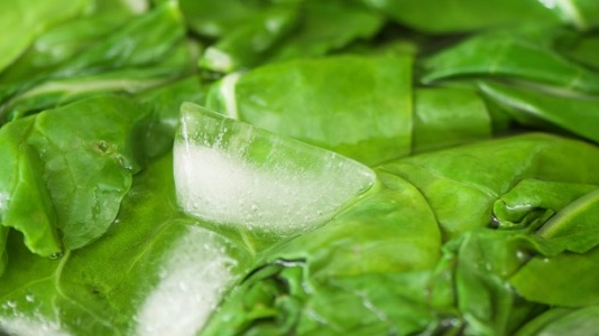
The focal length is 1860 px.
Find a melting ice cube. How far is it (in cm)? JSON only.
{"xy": [259, 175], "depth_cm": 39.7}
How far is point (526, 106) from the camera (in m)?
0.42
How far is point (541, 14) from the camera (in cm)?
45.3
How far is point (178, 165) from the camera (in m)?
0.40
